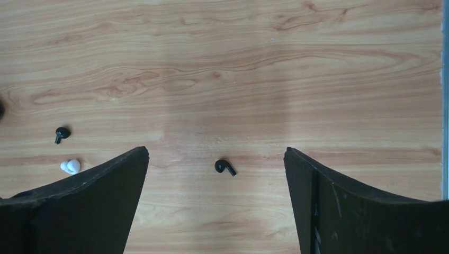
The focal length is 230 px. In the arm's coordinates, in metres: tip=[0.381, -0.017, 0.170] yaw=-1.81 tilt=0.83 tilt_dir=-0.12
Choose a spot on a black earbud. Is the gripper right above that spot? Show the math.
Black earbud: pixel (222, 164)
Where the gripper would land: (234, 132)
Error right in the image ≈ -0.016 m
Error up in the image ≈ -0.042 m
Image right, in the arm's axes = (cos(yaw), sin(yaw)) = (cos(-1.81), sin(-1.81)) = (-0.237, -0.972)
Image up, in the arm's axes = (-sin(yaw), cos(yaw)) = (0.972, -0.237)
Move = error right × image right + error up × image up = -0.016 × (-0.237, -0.972) + (-0.042) × (0.972, -0.237) = (-0.037, 0.026) m
Goal = tip + move = (0.381, -0.017) + (-0.037, 0.026) = (0.344, 0.009) m
Length of the move = √((-0.037)² + 0.026²) = 0.045 m
Lined up (within 0.02 m)? 0.045 ≥ 0.02, so no
